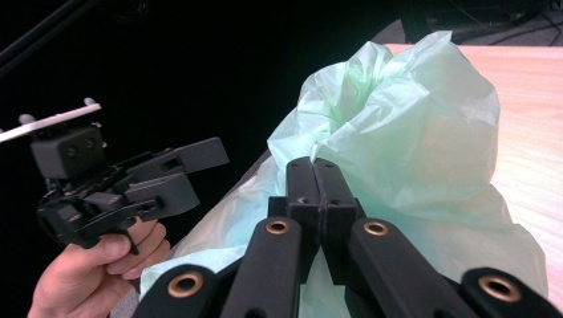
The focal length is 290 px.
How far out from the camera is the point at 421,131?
110mm

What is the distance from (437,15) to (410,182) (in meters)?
1.618

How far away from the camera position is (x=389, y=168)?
0.387ft

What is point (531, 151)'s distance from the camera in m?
0.297

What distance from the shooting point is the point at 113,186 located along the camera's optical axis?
0.213 meters

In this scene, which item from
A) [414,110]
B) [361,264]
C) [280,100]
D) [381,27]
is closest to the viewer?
[361,264]

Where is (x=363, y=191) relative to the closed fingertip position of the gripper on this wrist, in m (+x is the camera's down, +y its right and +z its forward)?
(0.008, 0.026, 0.012)

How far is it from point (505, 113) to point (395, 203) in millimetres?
315

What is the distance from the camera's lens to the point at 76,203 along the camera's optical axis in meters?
0.199

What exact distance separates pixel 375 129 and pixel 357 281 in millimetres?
60

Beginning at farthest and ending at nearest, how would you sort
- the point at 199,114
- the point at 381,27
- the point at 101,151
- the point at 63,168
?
the point at 381,27, the point at 199,114, the point at 101,151, the point at 63,168

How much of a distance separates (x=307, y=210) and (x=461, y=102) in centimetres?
9.3

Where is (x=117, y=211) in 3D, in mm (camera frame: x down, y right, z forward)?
(33, -103, 181)

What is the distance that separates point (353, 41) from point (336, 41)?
0.364ft

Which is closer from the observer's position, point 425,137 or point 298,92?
point 425,137

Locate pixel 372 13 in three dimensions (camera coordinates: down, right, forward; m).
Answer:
(-0.664, 0.418, 1.313)

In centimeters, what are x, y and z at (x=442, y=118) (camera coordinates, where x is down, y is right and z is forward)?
(-1.5, 6.1, 10.9)

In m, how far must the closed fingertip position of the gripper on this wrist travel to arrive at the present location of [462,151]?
0.066

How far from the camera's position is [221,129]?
3.537 feet

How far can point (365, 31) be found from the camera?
1330 millimetres

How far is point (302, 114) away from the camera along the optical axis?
164mm

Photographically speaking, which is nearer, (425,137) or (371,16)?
(425,137)

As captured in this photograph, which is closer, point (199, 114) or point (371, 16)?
point (199, 114)

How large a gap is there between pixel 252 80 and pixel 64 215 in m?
0.966

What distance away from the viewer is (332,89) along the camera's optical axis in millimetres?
161

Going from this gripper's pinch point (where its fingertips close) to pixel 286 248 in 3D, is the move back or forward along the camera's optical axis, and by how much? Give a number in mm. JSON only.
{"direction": "back", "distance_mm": 49}

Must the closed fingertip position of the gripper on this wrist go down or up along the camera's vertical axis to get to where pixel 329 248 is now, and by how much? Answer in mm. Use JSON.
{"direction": "down", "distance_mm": 18}
